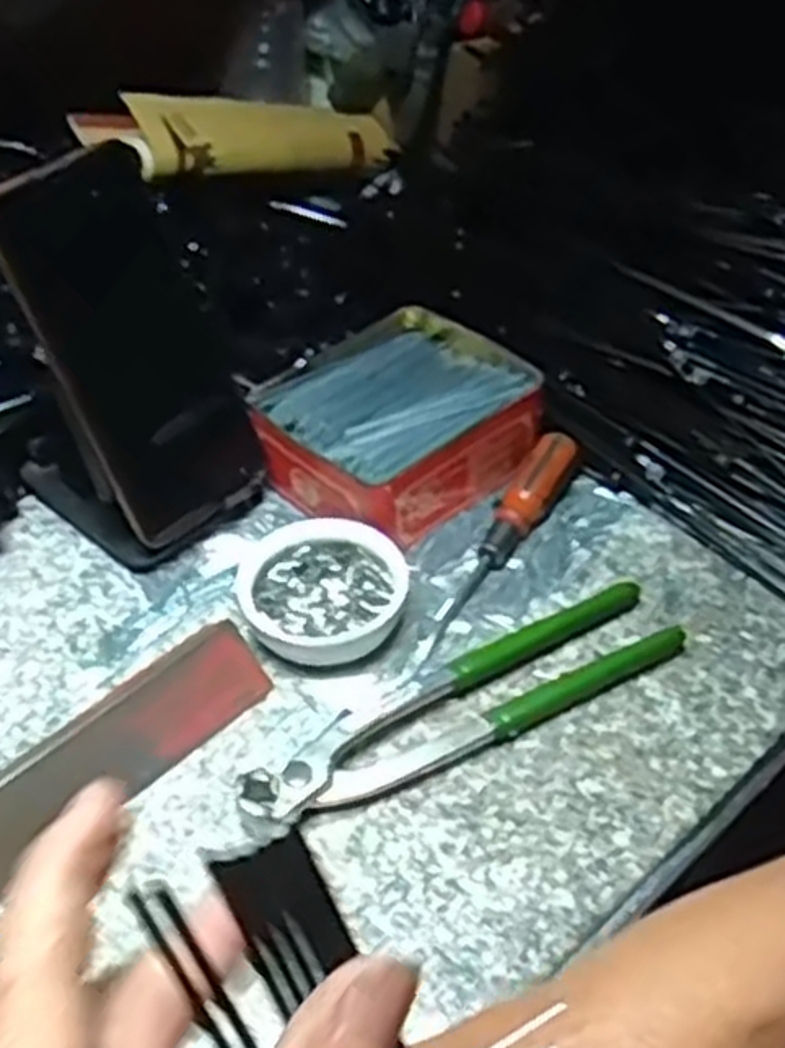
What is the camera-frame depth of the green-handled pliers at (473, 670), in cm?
44.8
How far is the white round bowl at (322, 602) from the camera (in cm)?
48.7
